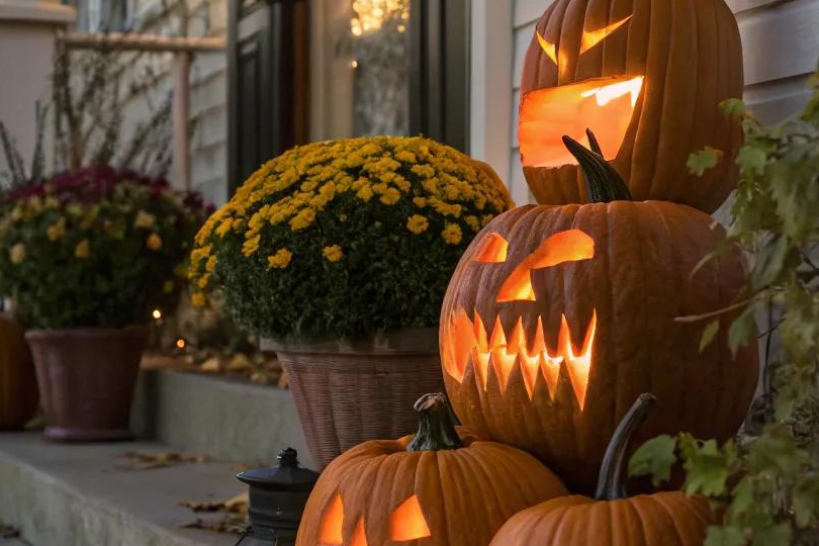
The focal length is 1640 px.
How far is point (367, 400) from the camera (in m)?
3.160
